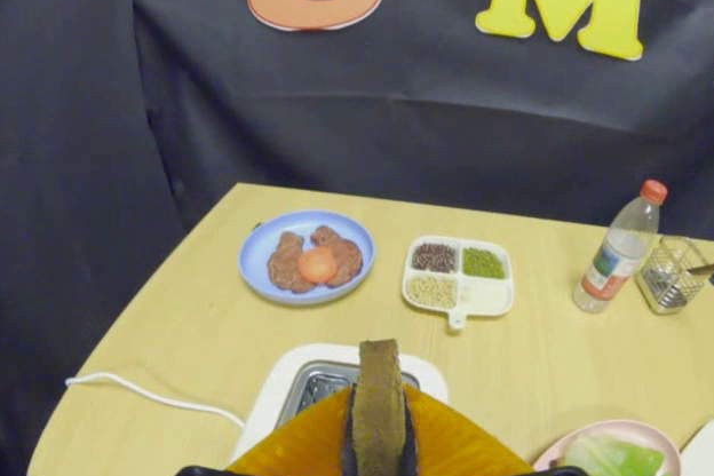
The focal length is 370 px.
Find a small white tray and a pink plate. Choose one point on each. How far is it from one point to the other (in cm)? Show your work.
Small white tray: at (482, 294), depth ≈ 48.8 cm
Pink plate: at (619, 428), depth ≈ 28.3 cm
Difference in the image plane ≈ 19.3 cm
Depth difference = 48.8 - 28.3 = 20.5 cm
Distance = √(difference in the image plane² + depth difference²) = √(19.3² + 20.5²) = 28.2 cm
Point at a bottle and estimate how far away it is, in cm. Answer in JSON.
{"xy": [619, 256], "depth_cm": 41.7}
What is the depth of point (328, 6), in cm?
56.6
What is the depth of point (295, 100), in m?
0.683
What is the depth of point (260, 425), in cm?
19.1
